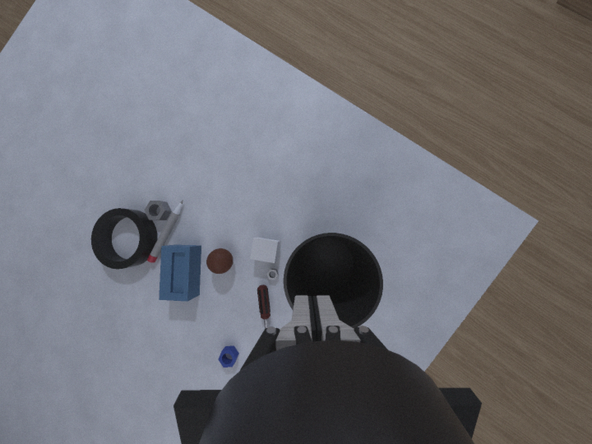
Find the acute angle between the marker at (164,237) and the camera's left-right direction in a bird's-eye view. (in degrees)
62°
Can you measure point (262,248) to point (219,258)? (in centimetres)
6.6 cm
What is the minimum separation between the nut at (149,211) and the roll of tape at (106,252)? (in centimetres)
0.7 cm
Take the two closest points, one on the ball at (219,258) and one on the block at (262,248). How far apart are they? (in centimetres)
3.1 cm
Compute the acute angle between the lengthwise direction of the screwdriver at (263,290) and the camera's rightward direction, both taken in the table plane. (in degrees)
83°
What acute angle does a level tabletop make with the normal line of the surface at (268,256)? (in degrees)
90°
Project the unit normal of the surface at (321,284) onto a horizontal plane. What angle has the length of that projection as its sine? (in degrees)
1°
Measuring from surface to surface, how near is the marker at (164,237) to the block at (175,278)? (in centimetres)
1.5 cm
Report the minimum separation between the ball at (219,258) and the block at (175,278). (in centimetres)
2.3 cm
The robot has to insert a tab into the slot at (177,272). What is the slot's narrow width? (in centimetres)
2.2 cm
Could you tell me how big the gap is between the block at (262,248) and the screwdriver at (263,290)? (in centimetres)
4.0 cm
